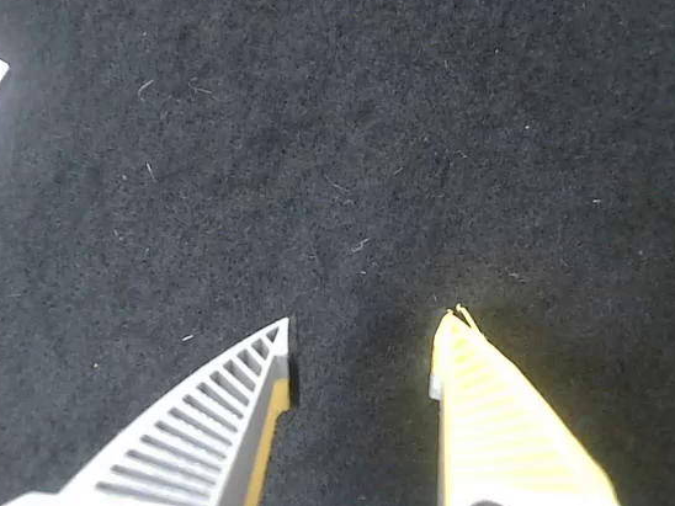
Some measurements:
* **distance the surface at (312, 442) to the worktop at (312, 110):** 0.092m
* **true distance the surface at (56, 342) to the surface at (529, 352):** 0.128m
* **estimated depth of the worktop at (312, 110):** 0.161m
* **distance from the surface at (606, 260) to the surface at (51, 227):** 0.154m
